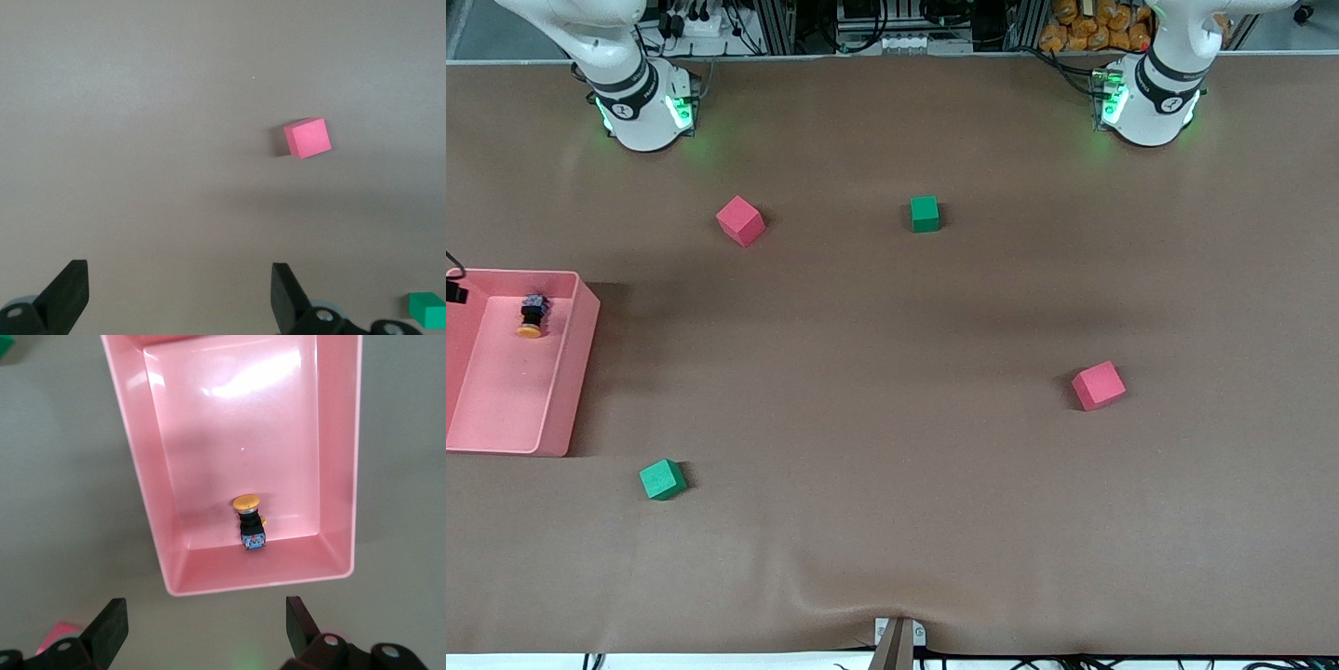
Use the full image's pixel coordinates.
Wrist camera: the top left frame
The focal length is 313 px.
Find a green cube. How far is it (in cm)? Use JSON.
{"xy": [429, 309], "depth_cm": 62.7}
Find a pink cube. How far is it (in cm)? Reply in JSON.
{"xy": [307, 139], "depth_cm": 56.5}
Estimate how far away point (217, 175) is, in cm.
63.9
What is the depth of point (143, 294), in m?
0.685
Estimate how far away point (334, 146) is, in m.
0.626
